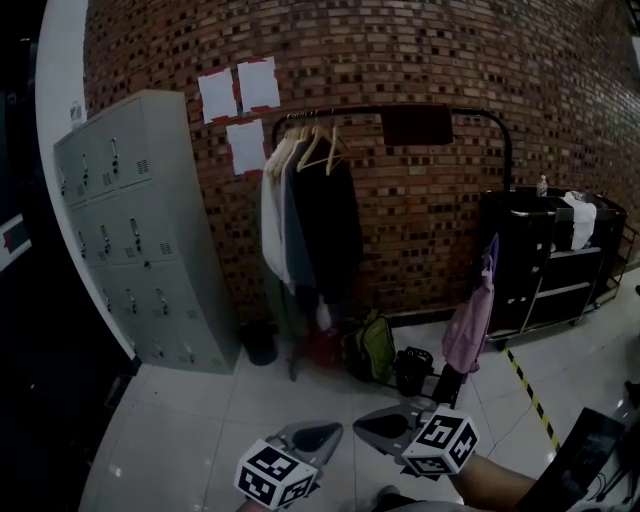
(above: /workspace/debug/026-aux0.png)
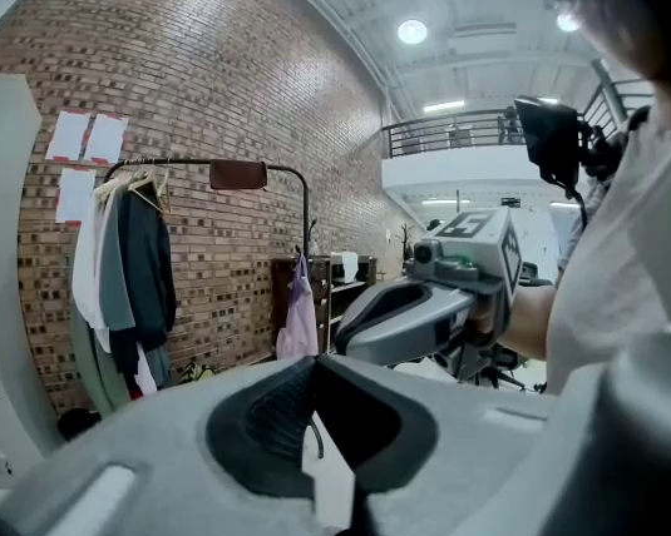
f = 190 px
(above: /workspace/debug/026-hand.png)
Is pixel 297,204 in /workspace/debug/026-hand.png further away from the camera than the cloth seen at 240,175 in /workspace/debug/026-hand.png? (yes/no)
yes
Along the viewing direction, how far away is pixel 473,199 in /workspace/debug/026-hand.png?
3.99 m
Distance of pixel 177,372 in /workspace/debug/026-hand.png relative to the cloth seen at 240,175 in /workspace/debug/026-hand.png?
1.40 m
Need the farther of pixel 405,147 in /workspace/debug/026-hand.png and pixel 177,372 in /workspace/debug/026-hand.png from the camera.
pixel 405,147 in /workspace/debug/026-hand.png
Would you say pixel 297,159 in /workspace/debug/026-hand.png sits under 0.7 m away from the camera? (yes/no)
no
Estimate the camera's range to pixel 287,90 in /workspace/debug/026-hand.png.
1.56 m
